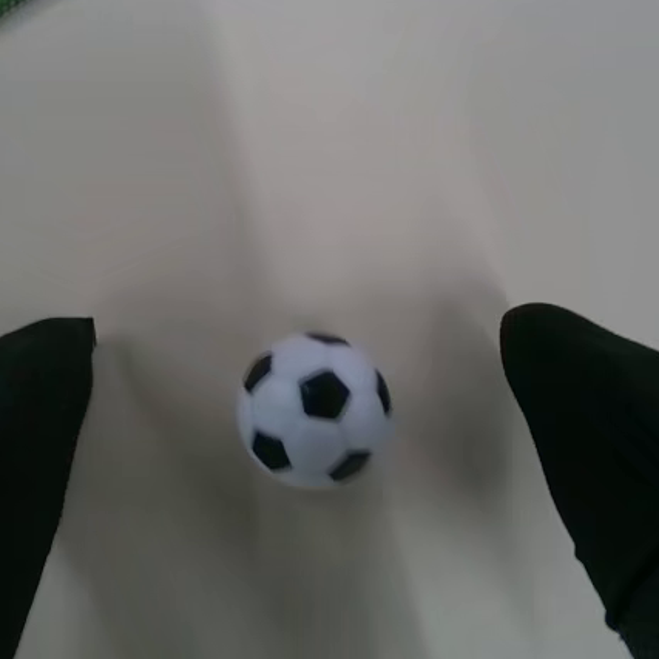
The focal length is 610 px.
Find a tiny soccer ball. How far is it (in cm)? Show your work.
Position in the image: (315, 409)
Endpoints: (258, 357), (366, 465)
Size in the image = sqrt((366 - 258)^2 + (465 - 357)^2) = 153 px
True size: about 2.3 cm
Depth = focal length * true size / size in the image = 610 * 2.3 / 153 = 9.2 cm
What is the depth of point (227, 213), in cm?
11.6
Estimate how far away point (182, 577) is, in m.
0.088
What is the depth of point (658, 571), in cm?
6.4
